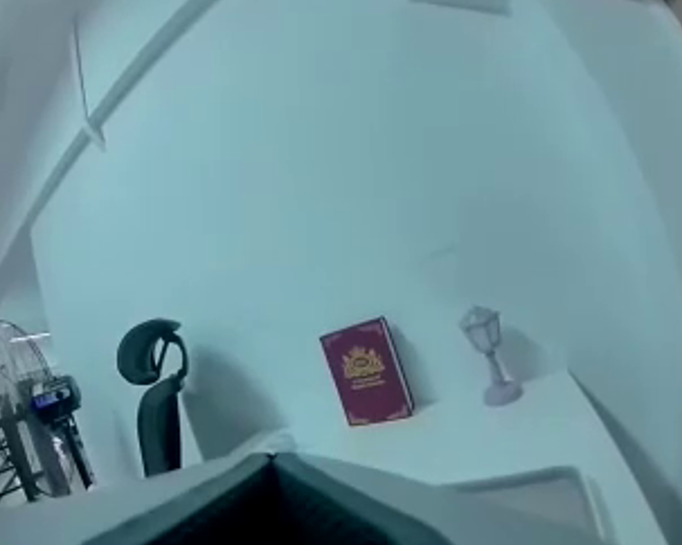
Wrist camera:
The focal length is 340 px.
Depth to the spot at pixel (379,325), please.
approx. 27.7 inches
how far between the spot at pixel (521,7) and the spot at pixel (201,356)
approx. 47.6 inches
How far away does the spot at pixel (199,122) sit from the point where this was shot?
approx. 36.4 inches
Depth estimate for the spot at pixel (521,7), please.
approx. 22.4 inches
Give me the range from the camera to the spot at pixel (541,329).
approx. 24.9 inches
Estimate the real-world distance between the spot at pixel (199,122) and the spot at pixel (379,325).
approx. 31.0 inches
